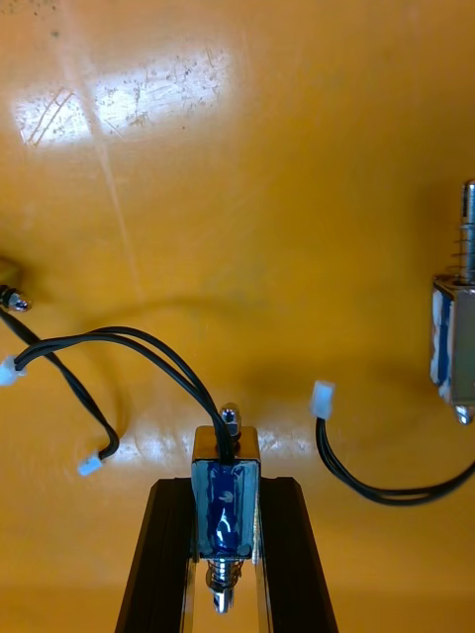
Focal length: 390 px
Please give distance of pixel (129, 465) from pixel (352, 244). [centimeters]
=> About 10.6 cm.
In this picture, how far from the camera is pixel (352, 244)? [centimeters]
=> About 10.0 cm.
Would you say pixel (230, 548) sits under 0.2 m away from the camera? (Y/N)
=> Y.
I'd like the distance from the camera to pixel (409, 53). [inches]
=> About 3.3 in.
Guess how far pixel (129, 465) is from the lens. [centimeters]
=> About 13.8 cm.
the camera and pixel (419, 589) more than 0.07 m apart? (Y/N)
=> Y.
